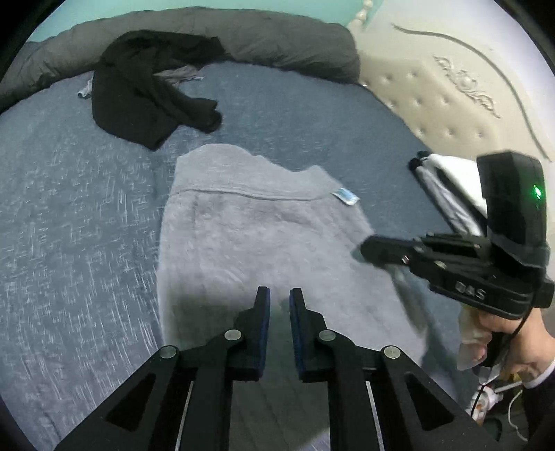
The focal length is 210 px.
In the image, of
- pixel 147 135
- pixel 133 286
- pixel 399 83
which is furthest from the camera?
pixel 399 83

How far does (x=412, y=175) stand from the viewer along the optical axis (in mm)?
512

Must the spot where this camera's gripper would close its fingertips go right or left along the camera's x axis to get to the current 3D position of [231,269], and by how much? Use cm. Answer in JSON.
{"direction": "left", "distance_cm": 3.6}

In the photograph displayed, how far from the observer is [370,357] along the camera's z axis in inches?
2.60

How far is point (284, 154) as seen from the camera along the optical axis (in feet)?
1.095

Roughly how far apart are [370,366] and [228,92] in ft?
1.758

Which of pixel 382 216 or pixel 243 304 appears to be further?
pixel 382 216

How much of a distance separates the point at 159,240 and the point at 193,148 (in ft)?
0.506

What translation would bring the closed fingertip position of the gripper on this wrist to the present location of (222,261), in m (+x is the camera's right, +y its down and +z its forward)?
(-0.042, -0.015, 0.027)

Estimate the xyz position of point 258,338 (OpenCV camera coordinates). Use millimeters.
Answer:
(-8, 41, 78)

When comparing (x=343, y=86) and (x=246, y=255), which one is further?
(x=343, y=86)

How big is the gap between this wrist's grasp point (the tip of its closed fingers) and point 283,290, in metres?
0.032

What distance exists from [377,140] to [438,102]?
0.466 meters

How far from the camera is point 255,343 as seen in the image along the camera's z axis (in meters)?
0.075

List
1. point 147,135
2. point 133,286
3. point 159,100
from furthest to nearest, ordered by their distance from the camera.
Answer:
point 159,100, point 147,135, point 133,286

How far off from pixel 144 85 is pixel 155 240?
35.1cm

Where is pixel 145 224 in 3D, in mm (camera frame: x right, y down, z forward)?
(-135, -11, 185)

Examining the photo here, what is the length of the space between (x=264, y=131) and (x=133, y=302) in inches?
13.23

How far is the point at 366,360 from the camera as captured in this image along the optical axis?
0.212ft

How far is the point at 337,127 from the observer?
48.3 centimetres

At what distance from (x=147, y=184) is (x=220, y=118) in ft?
0.601

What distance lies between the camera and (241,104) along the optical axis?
38.8 cm

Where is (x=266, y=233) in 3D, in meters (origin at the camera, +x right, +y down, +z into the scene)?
(-0.011, -0.002, 0.181)

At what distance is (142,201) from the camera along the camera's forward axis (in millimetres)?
196

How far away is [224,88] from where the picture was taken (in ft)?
1.361

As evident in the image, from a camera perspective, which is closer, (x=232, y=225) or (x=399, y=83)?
(x=232, y=225)

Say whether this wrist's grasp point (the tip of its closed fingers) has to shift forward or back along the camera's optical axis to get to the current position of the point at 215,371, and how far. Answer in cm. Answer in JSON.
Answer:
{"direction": "back", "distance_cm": 7.3}
